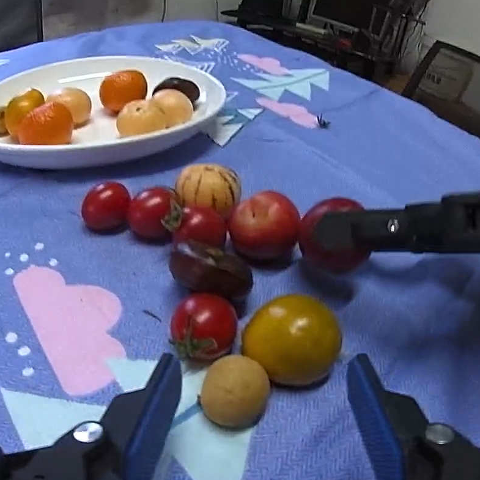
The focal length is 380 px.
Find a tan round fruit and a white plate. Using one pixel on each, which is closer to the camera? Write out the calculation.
Tan round fruit: at (233, 395), depth ~ 13.3 cm
White plate: at (98, 145), depth ~ 22.0 cm
Depths: 13.3 < 22.0
Closer to the camera: tan round fruit
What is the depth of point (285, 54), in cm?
56.5
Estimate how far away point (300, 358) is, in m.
0.15
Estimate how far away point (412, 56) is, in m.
1.42
